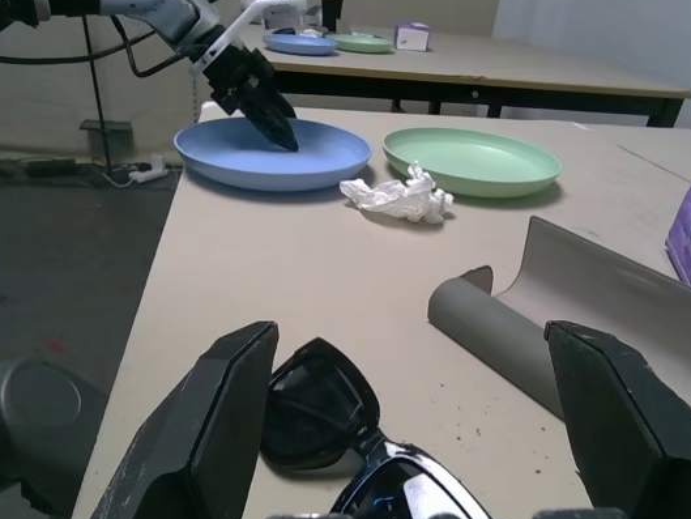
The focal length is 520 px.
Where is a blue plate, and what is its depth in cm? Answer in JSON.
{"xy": [297, 45], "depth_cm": 122.9}
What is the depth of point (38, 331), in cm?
142.2
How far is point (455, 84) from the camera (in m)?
1.259
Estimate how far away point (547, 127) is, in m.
0.804
